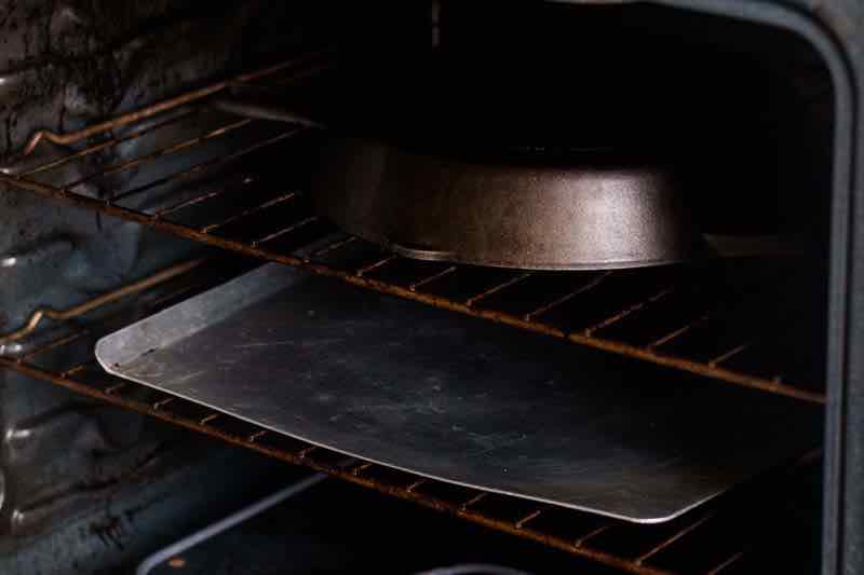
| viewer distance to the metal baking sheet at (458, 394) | 1.54 m |
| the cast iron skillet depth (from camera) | 1.41 m |
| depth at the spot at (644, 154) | 1.40 m |
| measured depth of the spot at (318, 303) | 1.64 m |
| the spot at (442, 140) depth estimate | 1.45 m |
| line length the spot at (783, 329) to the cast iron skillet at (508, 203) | 0.18 m |
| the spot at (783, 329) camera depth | 1.43 m |
